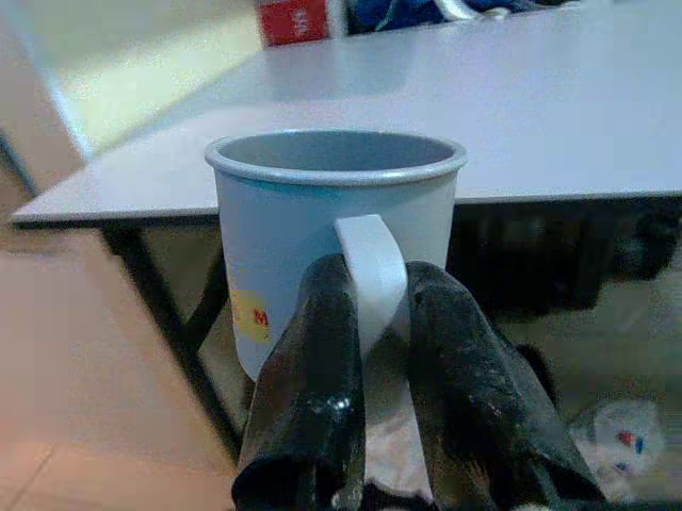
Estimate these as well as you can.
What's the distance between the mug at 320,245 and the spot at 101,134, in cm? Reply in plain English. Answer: The 3D distance between the mug at 320,245 and the spot at 101,134 comes to 48cm.
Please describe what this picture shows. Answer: A gripper with two black fingers holds a pale mug by its handle in front of a white table with dark legs.
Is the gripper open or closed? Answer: The gripper is closed on the handle of a mug.
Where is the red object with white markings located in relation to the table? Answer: At the far edge of the table
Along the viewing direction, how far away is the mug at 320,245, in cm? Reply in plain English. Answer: The distance from the camera to the mug at 320,245 is 10cm.
